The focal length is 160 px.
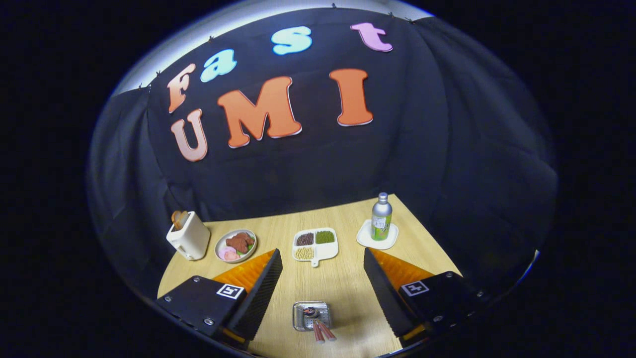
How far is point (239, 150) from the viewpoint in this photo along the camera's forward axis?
668 mm

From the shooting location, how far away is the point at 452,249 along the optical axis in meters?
0.652

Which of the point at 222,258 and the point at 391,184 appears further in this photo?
the point at 391,184

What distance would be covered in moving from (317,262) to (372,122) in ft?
2.140

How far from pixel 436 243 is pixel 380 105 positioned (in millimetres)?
659

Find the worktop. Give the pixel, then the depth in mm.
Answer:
(343, 284), 367 mm

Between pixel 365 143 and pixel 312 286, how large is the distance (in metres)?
0.655

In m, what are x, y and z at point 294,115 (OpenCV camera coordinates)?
(-0.113, -0.330, 0.605)

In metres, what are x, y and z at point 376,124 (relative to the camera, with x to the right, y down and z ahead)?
(0.236, -0.309, 0.638)

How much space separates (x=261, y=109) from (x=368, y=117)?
459 mm

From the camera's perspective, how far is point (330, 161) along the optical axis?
716mm

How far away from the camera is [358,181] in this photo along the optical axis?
2.526 feet

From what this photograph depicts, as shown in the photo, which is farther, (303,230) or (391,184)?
(391,184)

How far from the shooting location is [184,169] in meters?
0.708

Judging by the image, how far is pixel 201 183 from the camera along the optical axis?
0.750m

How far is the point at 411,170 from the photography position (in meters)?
0.754

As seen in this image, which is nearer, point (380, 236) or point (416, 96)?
point (380, 236)

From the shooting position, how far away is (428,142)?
2.221 feet
